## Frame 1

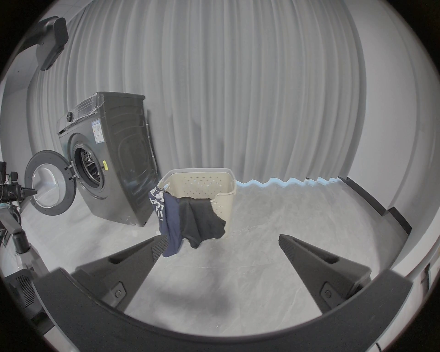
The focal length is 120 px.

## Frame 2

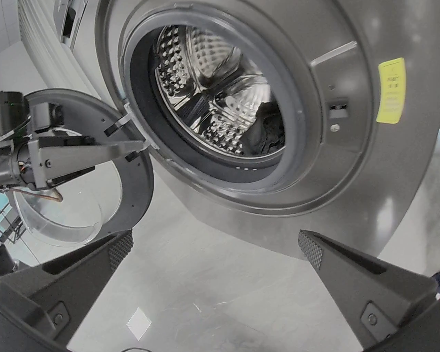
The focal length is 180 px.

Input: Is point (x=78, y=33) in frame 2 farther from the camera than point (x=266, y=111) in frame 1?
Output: nope
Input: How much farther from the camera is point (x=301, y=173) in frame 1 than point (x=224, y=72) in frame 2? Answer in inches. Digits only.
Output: 25.8
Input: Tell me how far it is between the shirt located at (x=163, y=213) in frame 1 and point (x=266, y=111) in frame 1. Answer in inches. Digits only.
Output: 38.5
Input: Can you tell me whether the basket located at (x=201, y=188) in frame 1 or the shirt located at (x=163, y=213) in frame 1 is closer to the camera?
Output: shirt
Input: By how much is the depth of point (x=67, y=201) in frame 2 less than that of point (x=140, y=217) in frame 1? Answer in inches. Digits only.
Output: 11.9
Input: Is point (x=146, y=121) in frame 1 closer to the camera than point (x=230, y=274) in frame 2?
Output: nope
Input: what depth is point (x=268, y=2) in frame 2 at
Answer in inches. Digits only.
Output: 3.7
